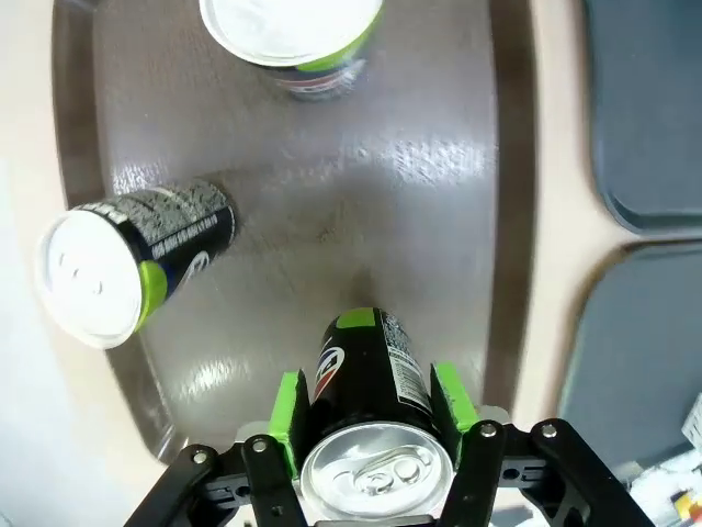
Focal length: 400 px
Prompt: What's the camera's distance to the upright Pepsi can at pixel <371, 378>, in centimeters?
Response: Roughly 13.5 cm.

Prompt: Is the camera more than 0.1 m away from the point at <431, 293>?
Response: Yes.

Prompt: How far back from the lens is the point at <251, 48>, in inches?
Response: Roughly 3.8 in.

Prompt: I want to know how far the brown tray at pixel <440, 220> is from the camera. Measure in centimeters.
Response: Roughly 23.3 cm.

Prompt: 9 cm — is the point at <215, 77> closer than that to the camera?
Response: No.

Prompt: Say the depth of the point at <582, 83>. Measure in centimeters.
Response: Roughly 20.2 cm.

